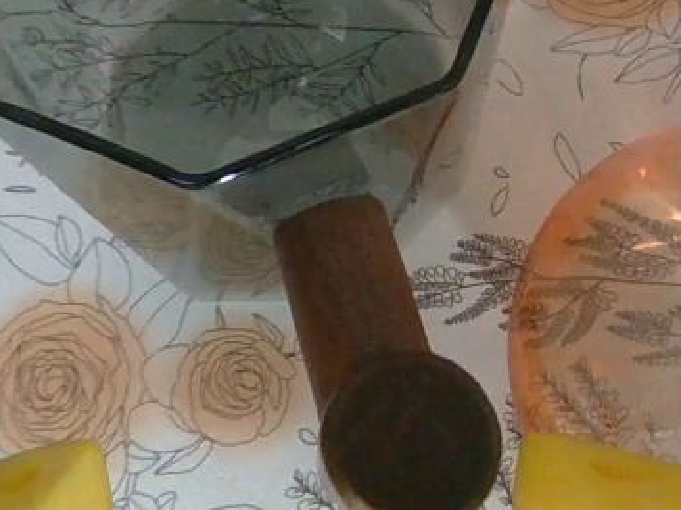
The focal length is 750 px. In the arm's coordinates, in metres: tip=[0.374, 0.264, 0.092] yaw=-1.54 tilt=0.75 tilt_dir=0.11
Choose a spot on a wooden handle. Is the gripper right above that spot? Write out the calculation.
Wooden handle: pixel (359, 313)
Where the gripper would land: (312, 472)
Gap right in the picture: about 0.007 m
Gap up in the picture: about 0.018 m
Picture right, in the arm's axes = (cos(yaw), sin(yaw)) = (cos(-1.54), sin(-1.54)) = (0.031, -1.000)
Picture up, in the arm's axes = (-sin(yaw), cos(yaw)) = (1.000, 0.031)
Move = gap right * picture right + gap up * picture up = 0.007 * (0.031, -1.000) + 0.018 * (1.000, 0.031) = (0.018, -0.006) m
Target = tip + move = (0.374, 0.264) + (0.018, -0.006) = (0.392, 0.258) m
Distance to move = sqrt(0.018^2 + (-0.006)^2) = 0.019 m
Lined up (within 0.02 m)? 0.019 < 0.02, so yes
